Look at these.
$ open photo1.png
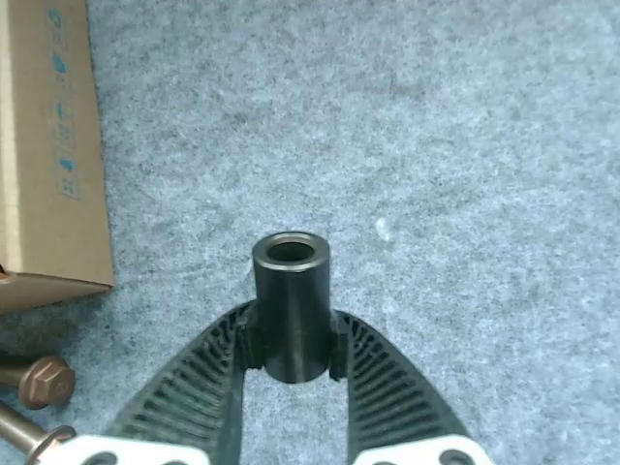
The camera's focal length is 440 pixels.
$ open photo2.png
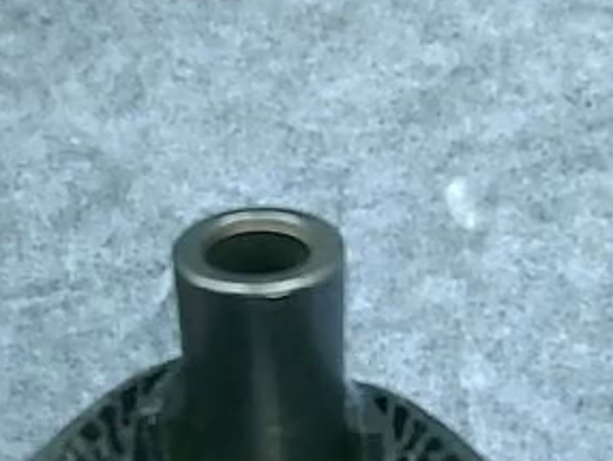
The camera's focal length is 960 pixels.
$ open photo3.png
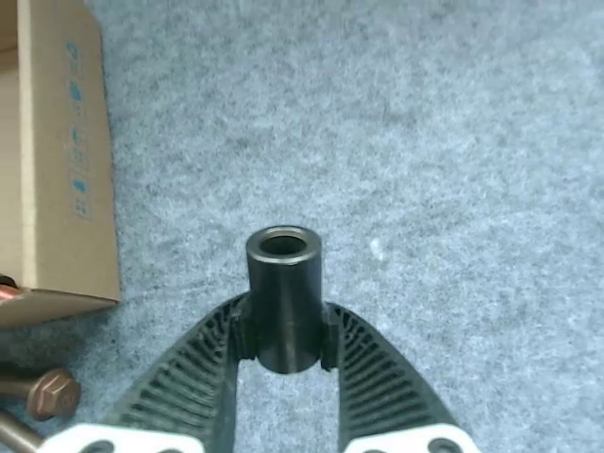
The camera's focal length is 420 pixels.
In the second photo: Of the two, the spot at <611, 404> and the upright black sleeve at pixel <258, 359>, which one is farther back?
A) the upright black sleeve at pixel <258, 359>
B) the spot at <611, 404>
B) the spot at <611, 404>
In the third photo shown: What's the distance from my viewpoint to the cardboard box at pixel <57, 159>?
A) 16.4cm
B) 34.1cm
A) 16.4cm
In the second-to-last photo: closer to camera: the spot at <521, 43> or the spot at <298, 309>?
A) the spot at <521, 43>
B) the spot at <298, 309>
B) the spot at <298, 309>
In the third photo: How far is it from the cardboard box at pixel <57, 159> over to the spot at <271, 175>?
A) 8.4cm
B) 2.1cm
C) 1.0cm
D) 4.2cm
A) 8.4cm
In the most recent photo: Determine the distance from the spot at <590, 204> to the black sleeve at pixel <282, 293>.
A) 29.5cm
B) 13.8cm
B) 13.8cm
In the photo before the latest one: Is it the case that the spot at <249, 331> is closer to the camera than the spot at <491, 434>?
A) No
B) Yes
B) Yes
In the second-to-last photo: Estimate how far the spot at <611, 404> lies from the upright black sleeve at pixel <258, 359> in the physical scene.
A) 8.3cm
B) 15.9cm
A) 8.3cm
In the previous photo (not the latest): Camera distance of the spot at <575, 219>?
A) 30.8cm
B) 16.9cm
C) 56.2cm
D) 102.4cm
B) 16.9cm
